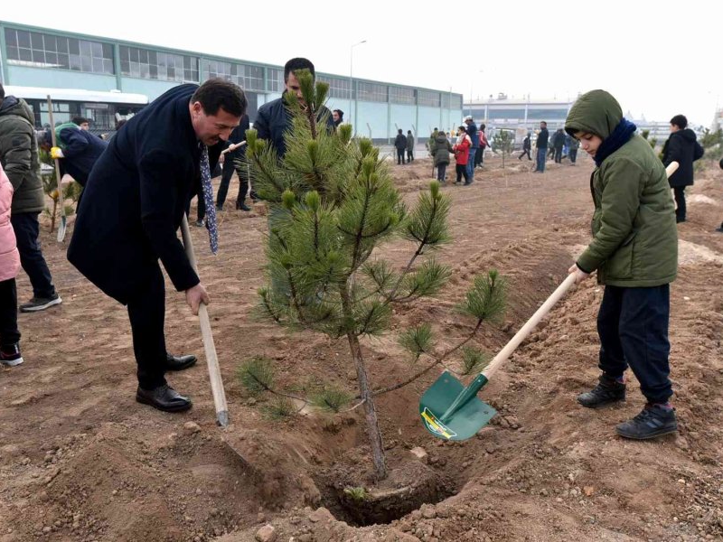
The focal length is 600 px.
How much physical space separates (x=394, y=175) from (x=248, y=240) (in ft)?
19.5

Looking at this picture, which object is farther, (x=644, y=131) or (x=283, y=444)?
(x=644, y=131)

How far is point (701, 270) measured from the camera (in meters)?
6.55

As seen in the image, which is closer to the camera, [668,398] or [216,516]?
[216,516]

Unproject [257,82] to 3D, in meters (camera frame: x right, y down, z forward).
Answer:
(-6.84, -12.34, 39.18)

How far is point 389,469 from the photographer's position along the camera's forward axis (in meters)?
2.89

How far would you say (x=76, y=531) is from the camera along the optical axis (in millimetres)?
2364

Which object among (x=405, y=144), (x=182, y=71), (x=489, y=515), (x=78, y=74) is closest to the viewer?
(x=489, y=515)

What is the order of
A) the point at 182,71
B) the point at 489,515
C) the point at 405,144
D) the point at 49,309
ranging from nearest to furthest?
the point at 489,515
the point at 49,309
the point at 405,144
the point at 182,71

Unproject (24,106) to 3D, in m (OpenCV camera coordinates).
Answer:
(-2.65, -1.30, 4.67)

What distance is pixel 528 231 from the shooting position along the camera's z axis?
30.0 feet

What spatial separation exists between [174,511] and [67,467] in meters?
0.53

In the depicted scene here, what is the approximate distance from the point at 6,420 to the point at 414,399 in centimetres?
230

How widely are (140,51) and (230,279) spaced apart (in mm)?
30633

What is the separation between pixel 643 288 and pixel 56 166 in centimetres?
780

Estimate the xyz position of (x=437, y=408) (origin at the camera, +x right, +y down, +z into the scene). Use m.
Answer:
(0.38, 0.69, 3.01)

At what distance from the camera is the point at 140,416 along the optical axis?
3187 mm

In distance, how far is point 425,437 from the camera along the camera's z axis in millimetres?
3452

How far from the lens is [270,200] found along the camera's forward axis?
2.49m

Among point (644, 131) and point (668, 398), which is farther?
point (644, 131)

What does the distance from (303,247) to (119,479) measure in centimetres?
134

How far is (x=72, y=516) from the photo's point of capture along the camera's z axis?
2.42m

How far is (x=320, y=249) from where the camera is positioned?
220 centimetres
